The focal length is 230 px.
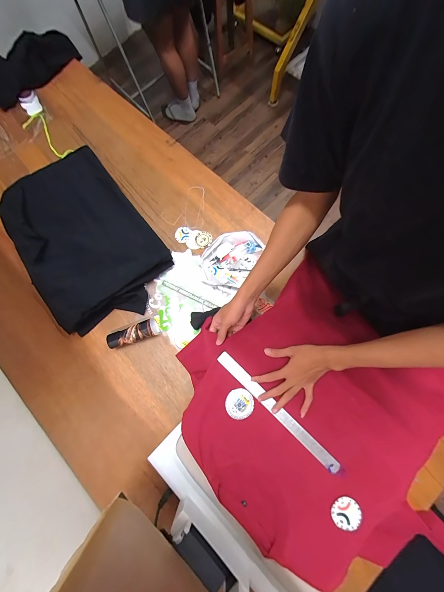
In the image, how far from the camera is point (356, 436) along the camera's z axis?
0.500m

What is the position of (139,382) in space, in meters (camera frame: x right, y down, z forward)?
(-0.233, 0.242, 0.636)

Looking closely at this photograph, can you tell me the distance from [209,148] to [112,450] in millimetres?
1912

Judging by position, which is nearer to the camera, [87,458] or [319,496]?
[319,496]

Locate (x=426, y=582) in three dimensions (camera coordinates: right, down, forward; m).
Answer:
(0.730, 1.022, 0.822)

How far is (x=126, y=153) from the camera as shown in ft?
2.640

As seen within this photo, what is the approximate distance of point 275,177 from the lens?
5.454 feet

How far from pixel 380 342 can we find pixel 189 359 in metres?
0.444

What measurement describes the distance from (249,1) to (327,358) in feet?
8.700

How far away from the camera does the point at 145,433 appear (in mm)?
605

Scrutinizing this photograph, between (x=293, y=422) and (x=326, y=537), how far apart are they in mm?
210

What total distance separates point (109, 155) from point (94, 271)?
0.473 meters

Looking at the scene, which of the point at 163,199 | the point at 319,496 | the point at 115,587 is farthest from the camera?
the point at 163,199

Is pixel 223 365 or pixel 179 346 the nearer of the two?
pixel 223 365

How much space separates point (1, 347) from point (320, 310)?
3.050ft

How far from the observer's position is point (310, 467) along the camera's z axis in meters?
0.480

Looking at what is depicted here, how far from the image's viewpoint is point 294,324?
550mm

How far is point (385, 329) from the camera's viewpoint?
0.470m

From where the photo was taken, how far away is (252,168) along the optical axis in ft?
5.496

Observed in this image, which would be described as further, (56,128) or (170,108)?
(170,108)

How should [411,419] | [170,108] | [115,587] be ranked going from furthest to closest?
[170,108], [411,419], [115,587]

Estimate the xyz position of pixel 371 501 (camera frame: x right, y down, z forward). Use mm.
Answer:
(299, 410, 458)

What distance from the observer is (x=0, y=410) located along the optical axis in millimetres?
600
